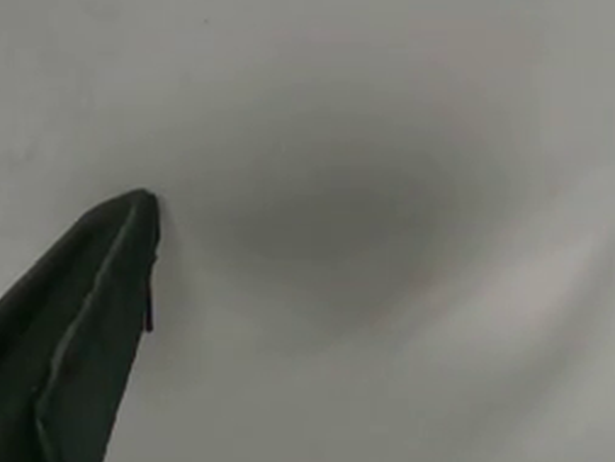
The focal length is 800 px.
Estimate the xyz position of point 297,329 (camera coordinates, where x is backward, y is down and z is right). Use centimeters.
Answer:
(-19.0, 2.3, -0.2)

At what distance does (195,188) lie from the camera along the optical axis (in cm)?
14.2

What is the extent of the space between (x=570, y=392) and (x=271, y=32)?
8.78 inches

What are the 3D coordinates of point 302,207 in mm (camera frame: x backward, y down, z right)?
(-155, -5, 0)

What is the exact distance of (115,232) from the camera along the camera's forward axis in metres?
0.126

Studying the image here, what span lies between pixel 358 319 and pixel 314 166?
0.059 metres

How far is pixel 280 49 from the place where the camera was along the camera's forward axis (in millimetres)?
121

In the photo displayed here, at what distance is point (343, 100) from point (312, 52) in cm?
1.4

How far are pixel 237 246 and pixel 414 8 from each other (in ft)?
0.199

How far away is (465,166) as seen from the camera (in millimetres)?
160

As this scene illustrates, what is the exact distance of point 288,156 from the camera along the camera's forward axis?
0.466ft

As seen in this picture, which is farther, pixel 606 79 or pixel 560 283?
pixel 560 283

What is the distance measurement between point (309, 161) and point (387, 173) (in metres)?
0.018

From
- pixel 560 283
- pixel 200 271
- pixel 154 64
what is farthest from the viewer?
pixel 560 283

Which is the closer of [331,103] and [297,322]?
[331,103]

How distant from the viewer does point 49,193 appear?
132 millimetres

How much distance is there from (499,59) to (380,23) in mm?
28

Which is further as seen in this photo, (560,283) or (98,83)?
(560,283)

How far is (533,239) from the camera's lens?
193 millimetres

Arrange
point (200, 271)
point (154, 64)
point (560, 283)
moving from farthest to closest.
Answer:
point (560, 283) > point (200, 271) > point (154, 64)

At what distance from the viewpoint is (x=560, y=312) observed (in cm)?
23.0

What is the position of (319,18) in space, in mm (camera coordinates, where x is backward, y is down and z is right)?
(-118, -32, 2)

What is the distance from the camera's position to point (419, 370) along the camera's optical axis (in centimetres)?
22.5
